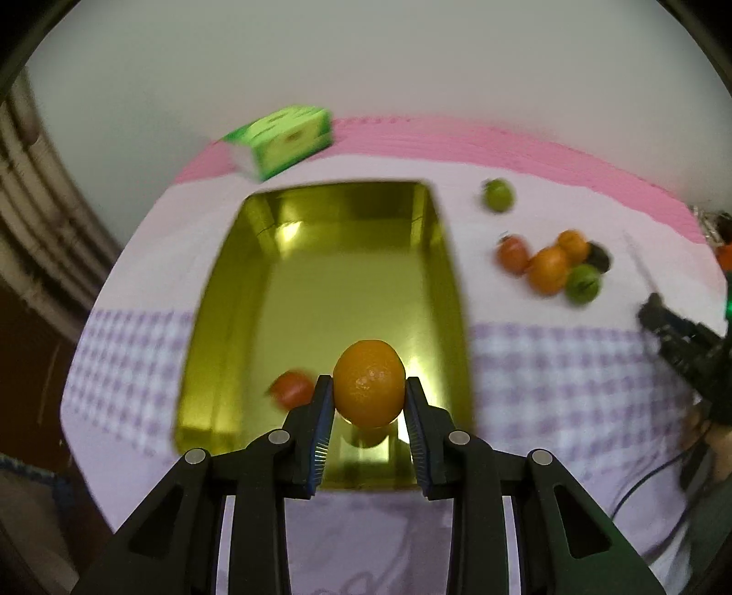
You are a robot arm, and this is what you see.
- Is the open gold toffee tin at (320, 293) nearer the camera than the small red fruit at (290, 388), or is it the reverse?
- The small red fruit.
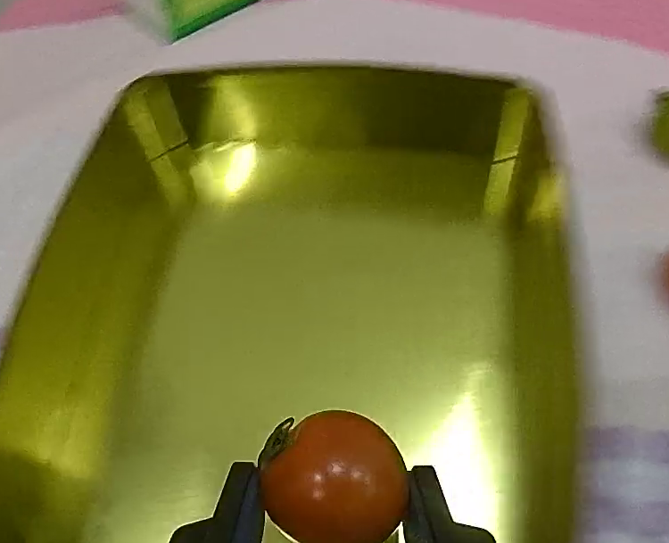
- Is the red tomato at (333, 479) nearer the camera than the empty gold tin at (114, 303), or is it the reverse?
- The red tomato.
